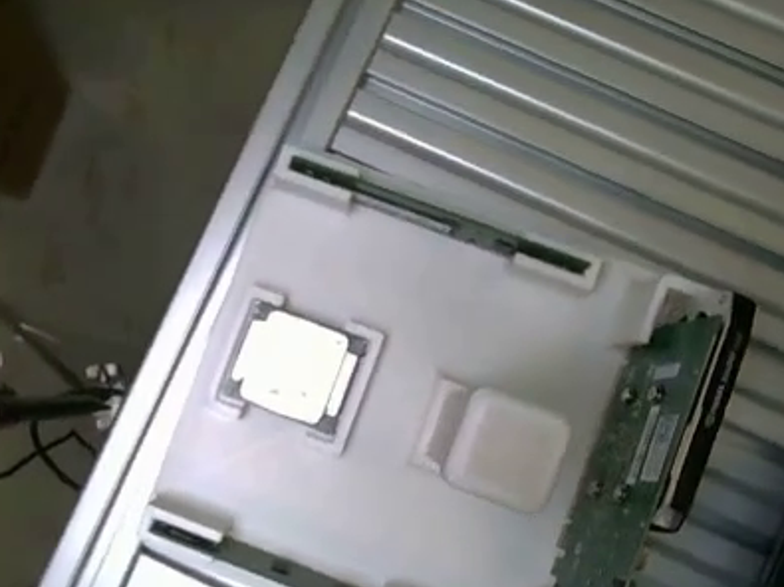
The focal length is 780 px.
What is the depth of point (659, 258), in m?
0.358
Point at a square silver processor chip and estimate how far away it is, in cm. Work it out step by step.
Pixel: (296, 365)
Edges: (234, 347), (348, 390)
Span in the image = √((348 − 234)² + (390 − 347)²) = 122 px
Physical span ≈ 5.3 cm
Distance = focal length × physical span / span in the image = 780 × 5.3 / 122 = 33.9 cm
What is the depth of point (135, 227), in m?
1.243
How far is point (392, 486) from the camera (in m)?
0.350
